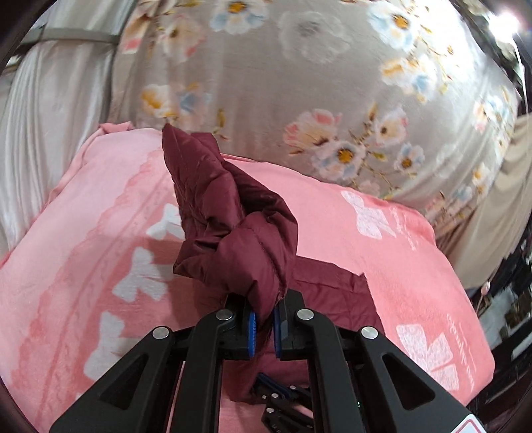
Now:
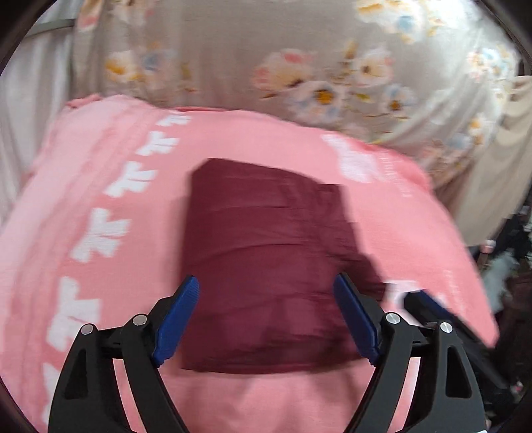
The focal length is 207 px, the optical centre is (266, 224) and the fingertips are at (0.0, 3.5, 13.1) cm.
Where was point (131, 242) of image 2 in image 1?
[179, 288]
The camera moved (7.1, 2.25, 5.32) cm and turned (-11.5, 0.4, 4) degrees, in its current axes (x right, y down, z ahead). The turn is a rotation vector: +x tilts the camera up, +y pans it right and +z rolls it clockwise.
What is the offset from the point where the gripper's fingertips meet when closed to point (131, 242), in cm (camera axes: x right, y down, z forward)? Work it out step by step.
Same point in image 1: (179, 288)
Lens distortion: too large to triangulate
Depth by eye ~ 27.3 cm
Right of the camera ~ -21.3 cm
Down from the camera ~ 2.8 cm
From the fingertips = (right, down, depth) - fingertips = (-21.3, 2.8, 27.3) - (0.0, 3.5, 13.1) = (-21.3, -0.7, 14.2) cm
If I closed now, would that point be between the fingertips? no
